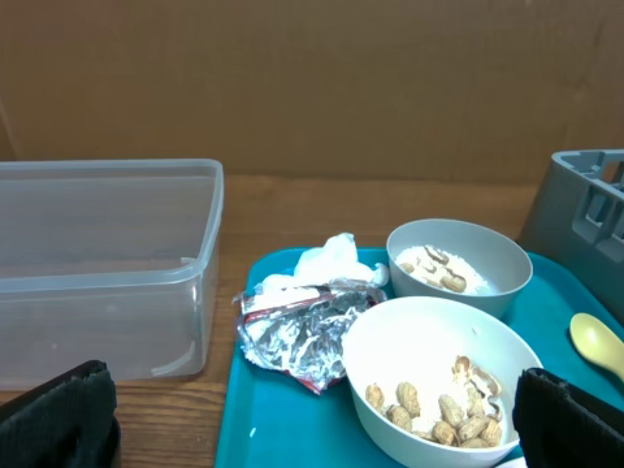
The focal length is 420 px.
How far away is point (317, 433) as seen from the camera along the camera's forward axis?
261 millimetres

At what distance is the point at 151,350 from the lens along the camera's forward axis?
276mm

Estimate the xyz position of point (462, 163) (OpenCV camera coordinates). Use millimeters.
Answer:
(217, -102, 608)

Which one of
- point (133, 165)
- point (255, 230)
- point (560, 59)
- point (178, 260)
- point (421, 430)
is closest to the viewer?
point (421, 430)

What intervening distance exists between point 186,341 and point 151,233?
0.543 feet

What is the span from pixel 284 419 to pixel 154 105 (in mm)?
471

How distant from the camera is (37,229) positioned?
0.396 m

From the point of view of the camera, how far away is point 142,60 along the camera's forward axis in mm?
548

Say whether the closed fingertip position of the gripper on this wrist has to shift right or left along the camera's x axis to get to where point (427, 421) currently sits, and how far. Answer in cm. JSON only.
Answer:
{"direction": "right", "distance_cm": 7.0}

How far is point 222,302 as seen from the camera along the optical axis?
372 mm

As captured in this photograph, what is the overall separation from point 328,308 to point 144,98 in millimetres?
427

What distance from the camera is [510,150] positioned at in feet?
1.956

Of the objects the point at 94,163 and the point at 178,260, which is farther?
the point at 178,260

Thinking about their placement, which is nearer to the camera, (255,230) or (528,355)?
(528,355)

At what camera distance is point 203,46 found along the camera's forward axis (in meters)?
0.536

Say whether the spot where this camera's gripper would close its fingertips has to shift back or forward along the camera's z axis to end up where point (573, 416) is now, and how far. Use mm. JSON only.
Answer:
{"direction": "back", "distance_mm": 21}

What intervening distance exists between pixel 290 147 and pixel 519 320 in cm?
37.8

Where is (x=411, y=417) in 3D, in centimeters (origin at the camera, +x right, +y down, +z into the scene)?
(6.1, 11.2, 25.6)

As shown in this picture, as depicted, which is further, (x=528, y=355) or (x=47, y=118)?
(x=47, y=118)

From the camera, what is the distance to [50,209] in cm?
38.9

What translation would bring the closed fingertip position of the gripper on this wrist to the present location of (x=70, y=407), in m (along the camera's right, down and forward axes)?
(-0.045, -0.001, -0.016)

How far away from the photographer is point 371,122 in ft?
1.909

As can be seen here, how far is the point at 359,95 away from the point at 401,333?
368 mm

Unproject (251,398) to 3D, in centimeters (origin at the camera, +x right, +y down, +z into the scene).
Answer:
(-4.0, 10.9, 28.0)

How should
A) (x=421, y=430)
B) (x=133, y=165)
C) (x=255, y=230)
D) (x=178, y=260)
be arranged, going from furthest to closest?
(x=255, y=230)
(x=178, y=260)
(x=133, y=165)
(x=421, y=430)

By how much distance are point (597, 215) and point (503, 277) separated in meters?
0.103

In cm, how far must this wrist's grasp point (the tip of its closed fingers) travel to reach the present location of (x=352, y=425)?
19.4
